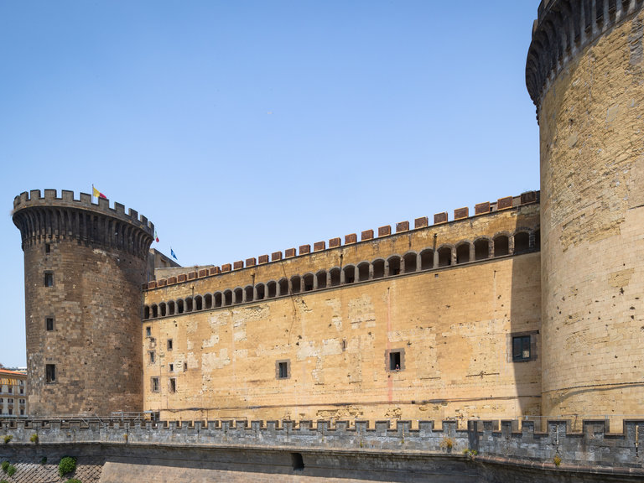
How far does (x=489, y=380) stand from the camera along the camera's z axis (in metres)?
21.7

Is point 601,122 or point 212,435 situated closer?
point 601,122

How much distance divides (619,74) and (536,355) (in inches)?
386

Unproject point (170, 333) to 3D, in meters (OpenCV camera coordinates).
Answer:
(-8.61, 5.25, 34.99)

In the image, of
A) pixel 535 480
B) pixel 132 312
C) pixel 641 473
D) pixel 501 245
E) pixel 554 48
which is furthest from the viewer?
pixel 132 312

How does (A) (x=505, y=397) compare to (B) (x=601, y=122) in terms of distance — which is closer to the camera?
(B) (x=601, y=122)

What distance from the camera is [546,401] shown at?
681 inches

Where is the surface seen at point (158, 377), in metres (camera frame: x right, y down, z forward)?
(-9.27, 7.78, 34.96)

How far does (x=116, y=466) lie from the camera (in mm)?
28164

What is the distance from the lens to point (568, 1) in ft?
55.7

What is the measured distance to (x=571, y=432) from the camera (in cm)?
1321

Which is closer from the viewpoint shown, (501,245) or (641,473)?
(641,473)

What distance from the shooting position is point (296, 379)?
28.2m

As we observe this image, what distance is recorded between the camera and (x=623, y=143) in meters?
15.2

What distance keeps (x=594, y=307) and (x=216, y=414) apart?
2175 centimetres

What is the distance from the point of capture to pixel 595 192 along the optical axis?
15779mm

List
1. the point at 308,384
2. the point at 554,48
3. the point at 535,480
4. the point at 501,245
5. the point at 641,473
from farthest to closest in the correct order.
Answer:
the point at 308,384, the point at 501,245, the point at 554,48, the point at 535,480, the point at 641,473

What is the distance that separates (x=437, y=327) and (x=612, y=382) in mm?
9392

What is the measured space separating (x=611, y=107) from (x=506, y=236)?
7395 mm

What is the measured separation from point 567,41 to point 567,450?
453 inches

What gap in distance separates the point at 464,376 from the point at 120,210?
22.9 metres

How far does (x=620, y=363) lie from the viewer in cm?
1445

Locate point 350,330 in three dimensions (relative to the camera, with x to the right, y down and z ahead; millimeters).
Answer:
(1283, 3924, 26453)
